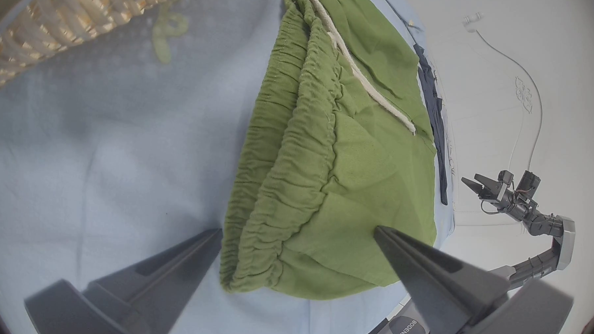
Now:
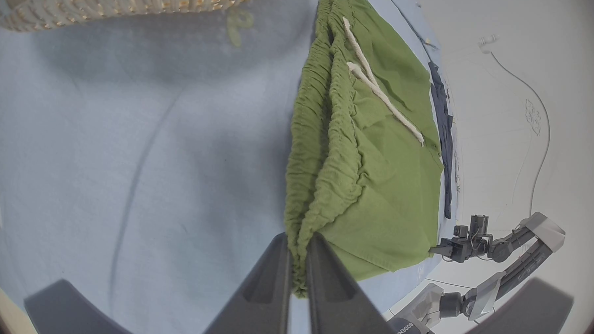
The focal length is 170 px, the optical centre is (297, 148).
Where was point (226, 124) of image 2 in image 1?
[157, 172]
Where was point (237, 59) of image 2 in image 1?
[165, 79]
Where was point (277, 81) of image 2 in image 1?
[222, 97]
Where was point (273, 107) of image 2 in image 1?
[218, 135]
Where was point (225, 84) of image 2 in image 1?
[150, 118]
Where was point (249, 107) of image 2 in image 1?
[184, 142]
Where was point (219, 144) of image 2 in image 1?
[153, 199]
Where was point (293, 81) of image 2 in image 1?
[246, 92]
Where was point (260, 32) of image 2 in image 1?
[198, 34]
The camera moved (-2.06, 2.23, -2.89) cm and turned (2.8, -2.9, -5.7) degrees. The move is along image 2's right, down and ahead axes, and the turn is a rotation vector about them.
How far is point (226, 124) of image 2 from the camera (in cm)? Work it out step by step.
In image 1: (157, 172)
Lens distortion: too large to triangulate
Depth ≈ 9.7 cm
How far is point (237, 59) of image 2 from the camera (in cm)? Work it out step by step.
In image 1: (165, 79)
Lens distortion: too large to triangulate
Depth ≈ 10.6 cm
